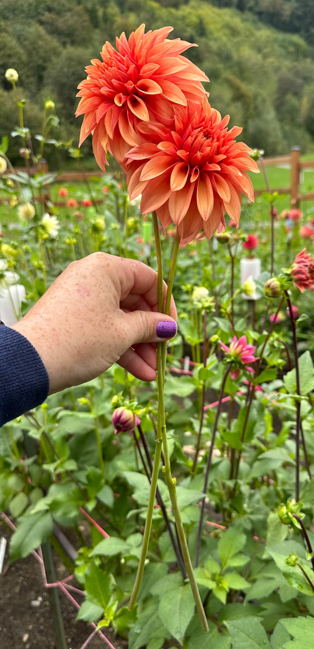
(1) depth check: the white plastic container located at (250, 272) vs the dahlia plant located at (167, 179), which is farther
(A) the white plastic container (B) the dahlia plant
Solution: A
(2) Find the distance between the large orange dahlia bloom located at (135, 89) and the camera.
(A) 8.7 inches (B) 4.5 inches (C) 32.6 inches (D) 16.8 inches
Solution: D
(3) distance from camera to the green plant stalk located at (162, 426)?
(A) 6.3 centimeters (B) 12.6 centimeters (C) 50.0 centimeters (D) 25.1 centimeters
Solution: C
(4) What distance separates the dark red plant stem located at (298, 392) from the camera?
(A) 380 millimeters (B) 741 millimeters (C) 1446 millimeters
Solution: B
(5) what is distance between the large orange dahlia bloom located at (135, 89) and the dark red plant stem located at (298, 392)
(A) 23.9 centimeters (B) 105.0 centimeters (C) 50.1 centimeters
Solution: C
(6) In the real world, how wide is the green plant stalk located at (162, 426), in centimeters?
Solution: 0.7 centimeters
